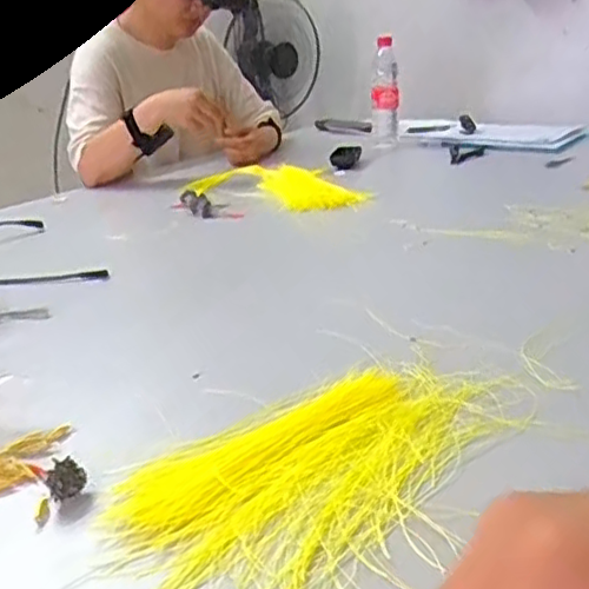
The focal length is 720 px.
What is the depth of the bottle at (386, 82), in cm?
142.8
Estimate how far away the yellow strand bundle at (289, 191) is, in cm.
119.0
